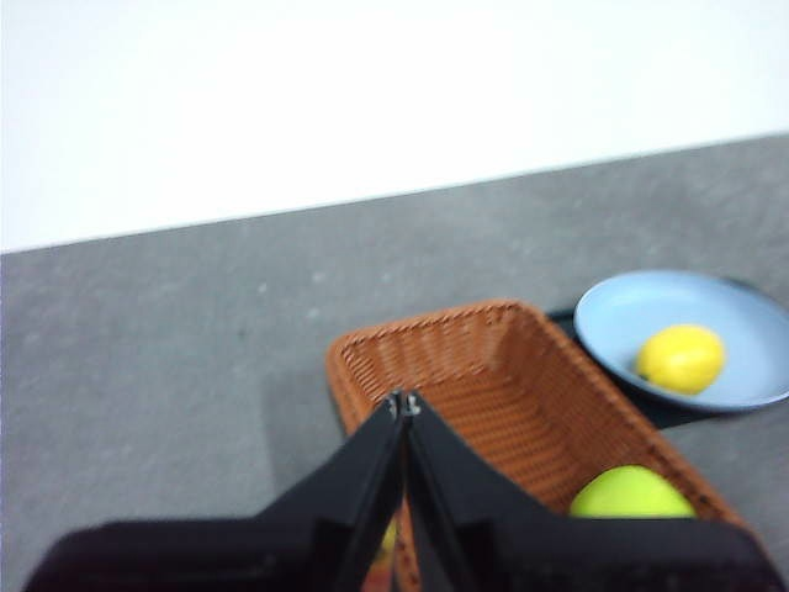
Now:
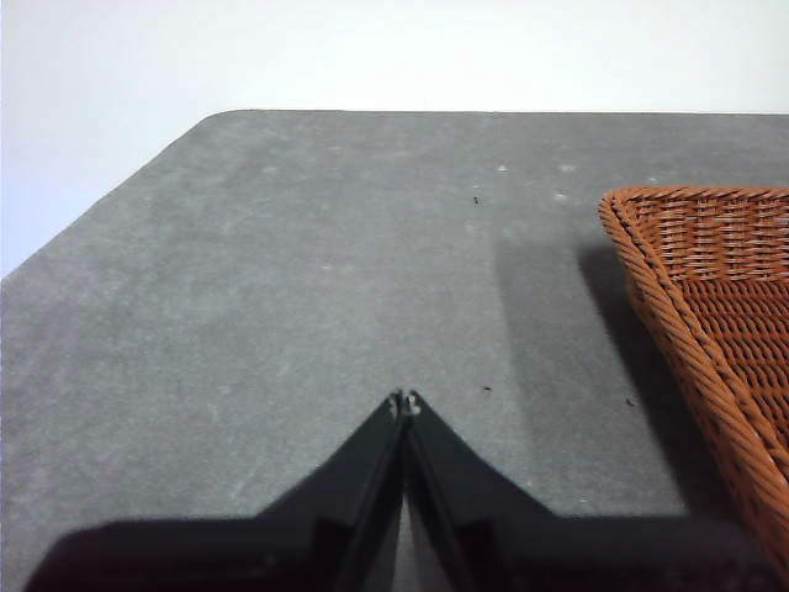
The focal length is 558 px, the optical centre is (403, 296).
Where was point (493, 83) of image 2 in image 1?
[245, 193]
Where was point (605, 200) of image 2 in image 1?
[329, 350]
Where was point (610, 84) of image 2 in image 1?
[347, 179]
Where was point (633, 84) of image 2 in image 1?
[365, 176]
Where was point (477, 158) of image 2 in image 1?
[240, 280]
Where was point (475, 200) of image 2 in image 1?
[240, 334]
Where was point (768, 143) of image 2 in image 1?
[472, 217]
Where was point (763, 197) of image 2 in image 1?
[442, 319]
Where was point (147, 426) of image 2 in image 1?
out of view
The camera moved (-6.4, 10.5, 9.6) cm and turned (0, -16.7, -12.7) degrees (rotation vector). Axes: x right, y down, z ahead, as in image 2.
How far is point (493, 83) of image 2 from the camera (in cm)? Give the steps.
In image 1: (245, 193)
Lens distortion: small
Without the rotation = (245, 193) rotated by (0, 16.7, 12.7) degrees = (436, 183)
Shift in y = 183 - 83 = 100 px
Pixels from centre = 183 - 296 = -113 px
Depth = (focal length * move down - pixels from centre * move ahead) / shift = (558 * 10.5 - (-113) * 9.6) / 100 = (5859 - (-1084.8)) / 100 = 6943.8 / 100 = 69.4 cm
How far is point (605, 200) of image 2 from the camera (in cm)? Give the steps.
In image 1: (329, 350)
Lens distortion: small
Without the rotation = (329, 350) rotated by (0, 16.7, 12.7) degrees = (481, 351)
Shift in y = 351 - 200 = 151 px
Pixels from centre = 351 - 296 = 55 px
Depth = (focal length * move down - pixels from centre * move ahead) / shift = (558 * 10.5 - 55 * 9.6) / 151 = (5859 - 528) / 151 = 5331 / 151 = 35.3 cm
